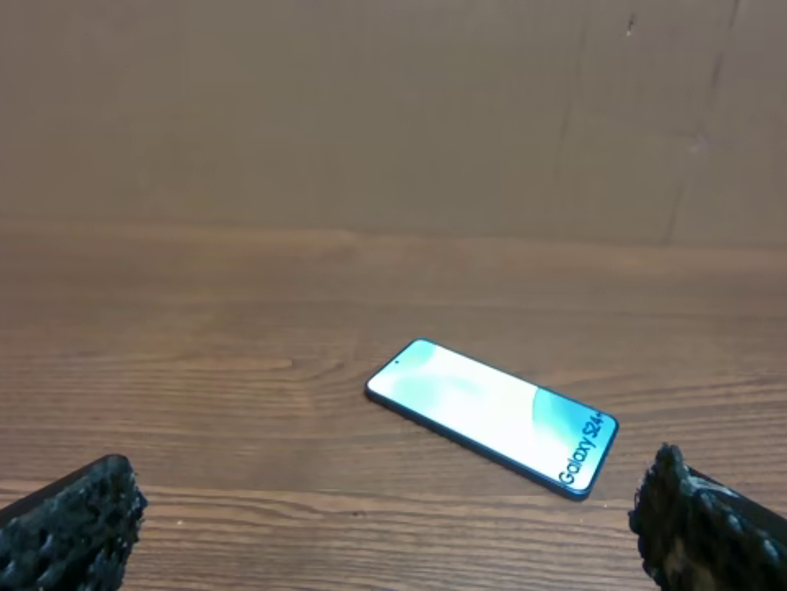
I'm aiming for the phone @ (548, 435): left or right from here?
right
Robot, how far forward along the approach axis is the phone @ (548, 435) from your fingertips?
~19.2cm
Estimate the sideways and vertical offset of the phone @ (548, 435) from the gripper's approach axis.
right by 9.5cm and down by 15.4cm
